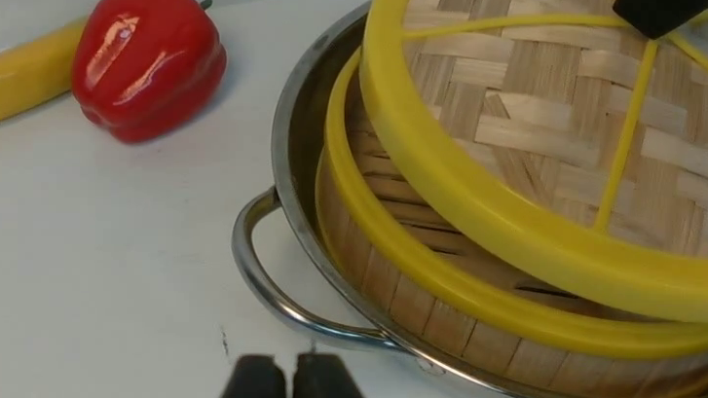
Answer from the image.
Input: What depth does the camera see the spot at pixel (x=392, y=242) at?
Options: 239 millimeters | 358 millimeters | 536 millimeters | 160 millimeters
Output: 358 millimeters
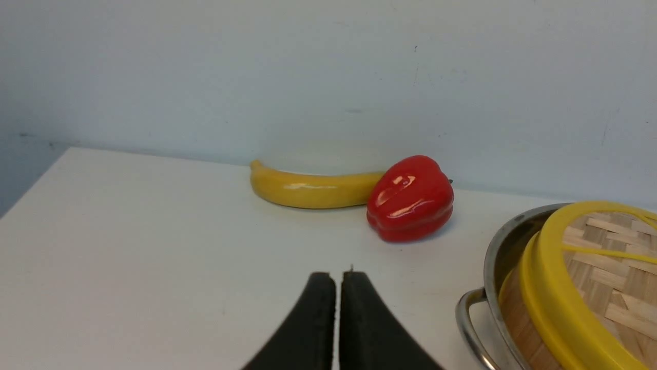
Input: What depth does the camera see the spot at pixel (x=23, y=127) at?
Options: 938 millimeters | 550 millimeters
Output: 550 millimeters
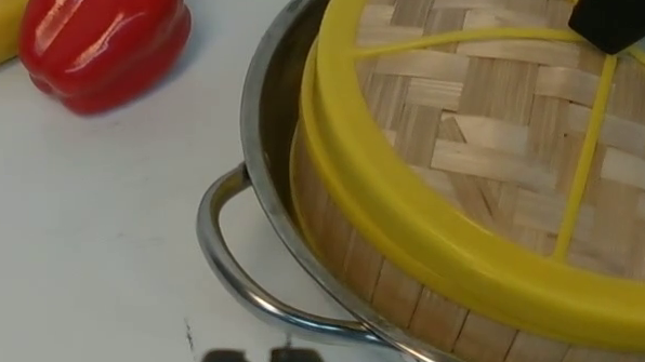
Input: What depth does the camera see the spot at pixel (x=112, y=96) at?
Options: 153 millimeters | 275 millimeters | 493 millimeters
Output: 493 millimeters
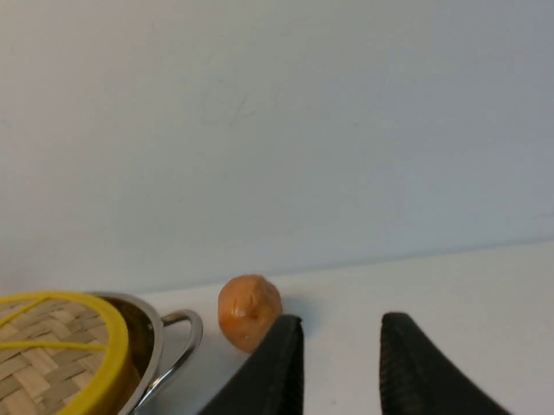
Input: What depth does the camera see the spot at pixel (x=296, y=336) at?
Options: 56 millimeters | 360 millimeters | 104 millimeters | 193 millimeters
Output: 104 millimeters
